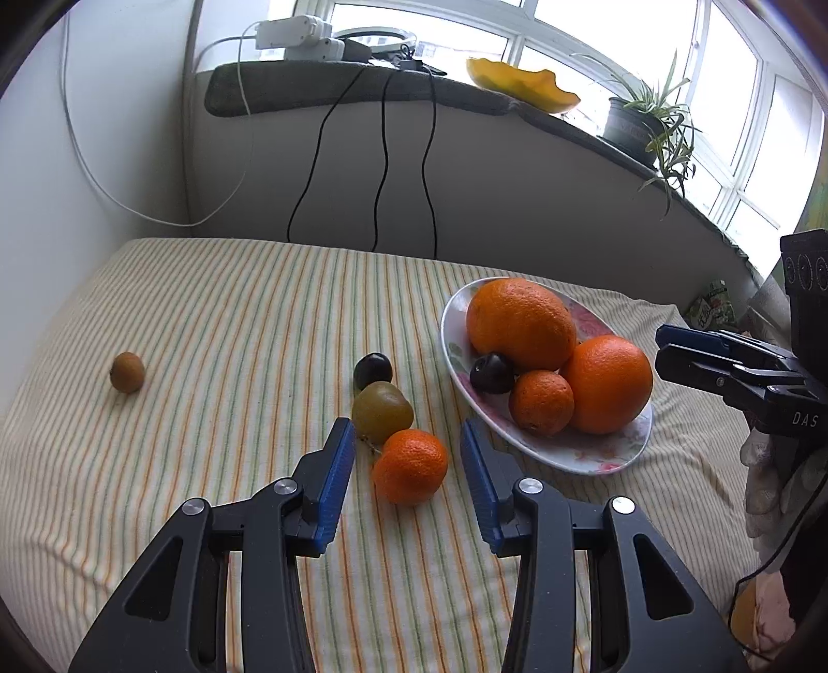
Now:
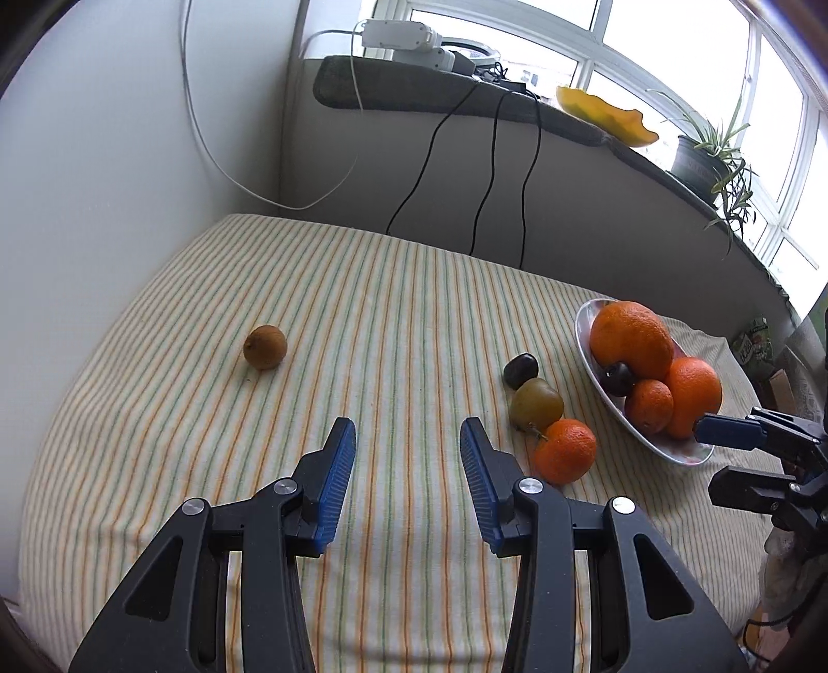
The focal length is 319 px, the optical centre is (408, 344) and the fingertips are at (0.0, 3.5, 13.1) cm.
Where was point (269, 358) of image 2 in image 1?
[130, 382]
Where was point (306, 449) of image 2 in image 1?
[152, 466]
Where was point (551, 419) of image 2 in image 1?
[392, 429]
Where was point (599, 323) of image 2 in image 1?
[471, 308]
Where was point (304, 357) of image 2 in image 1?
[160, 378]
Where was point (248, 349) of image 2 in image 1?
[112, 376]
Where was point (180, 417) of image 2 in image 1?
[69, 441]
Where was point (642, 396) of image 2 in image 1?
[524, 393]
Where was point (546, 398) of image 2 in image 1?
[385, 406]
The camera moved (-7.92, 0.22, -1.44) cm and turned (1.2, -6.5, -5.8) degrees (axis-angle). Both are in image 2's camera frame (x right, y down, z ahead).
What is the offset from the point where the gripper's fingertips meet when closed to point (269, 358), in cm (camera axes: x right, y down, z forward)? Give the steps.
Same point in image 1: (130, 382)
Lens distortion: too large to triangulate
Depth ~ 17.3 cm
Right of the camera ~ -8.1 cm
Down from the camera ~ 0.8 cm
From the fingertips = (right, down, depth) - fingertips = (-8.1, 0.8, 17.3) - (0.0, 3.5, 13.1) = (-8.1, -2.7, 4.2) cm
Between the fingers? no
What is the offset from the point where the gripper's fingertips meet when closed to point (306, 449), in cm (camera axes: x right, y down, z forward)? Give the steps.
Same point in image 1: (152, 466)
Lens distortion: too large to triangulate
Depth ~ 15.1 cm
Right of the camera ~ -5.2 cm
Down from the camera ~ 5.3 cm
From the fingertips = (right, down, depth) - fingertips = (-5.2, 5.3, 15.1) - (0.0, 3.5, 13.1) = (-5.2, 1.8, 2.0) cm
Between the fingers? no
